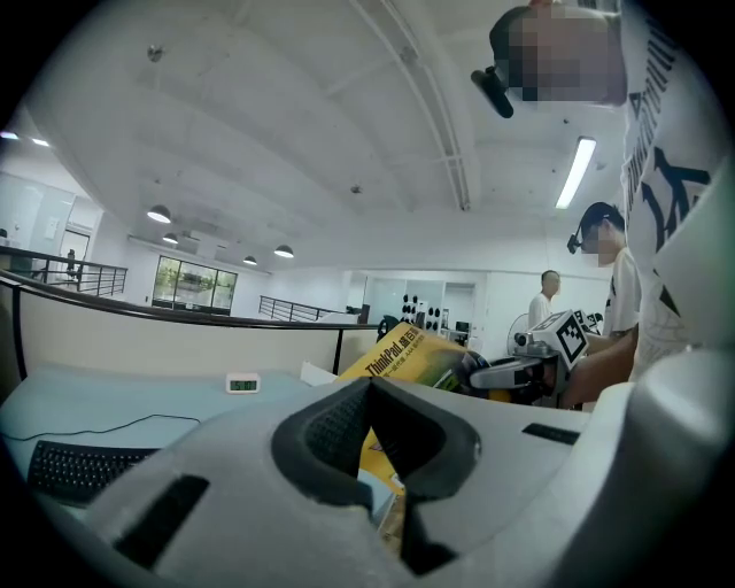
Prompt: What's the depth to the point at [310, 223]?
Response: 470 centimeters

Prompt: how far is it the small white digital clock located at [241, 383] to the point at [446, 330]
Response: 509 centimeters

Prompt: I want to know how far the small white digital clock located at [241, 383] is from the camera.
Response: 56 centimeters

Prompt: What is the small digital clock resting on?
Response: A light blue desk surface

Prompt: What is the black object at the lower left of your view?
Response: A keyboard

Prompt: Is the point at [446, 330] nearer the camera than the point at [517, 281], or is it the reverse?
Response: the point at [517, 281]

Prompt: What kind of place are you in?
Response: An indoor office-like space

